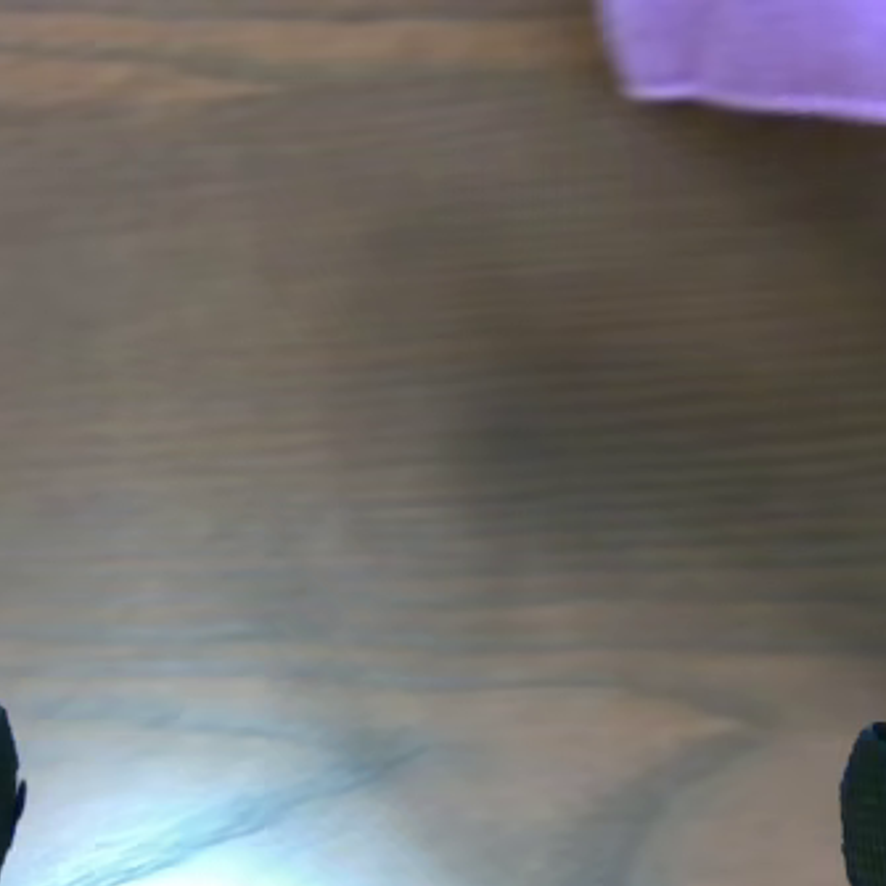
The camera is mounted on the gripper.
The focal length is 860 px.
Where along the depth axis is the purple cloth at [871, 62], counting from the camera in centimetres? 21.9 cm or so.
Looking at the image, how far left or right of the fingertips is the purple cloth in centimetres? 11.3 cm right.
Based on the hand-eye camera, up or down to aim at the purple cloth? The gripper should go up.
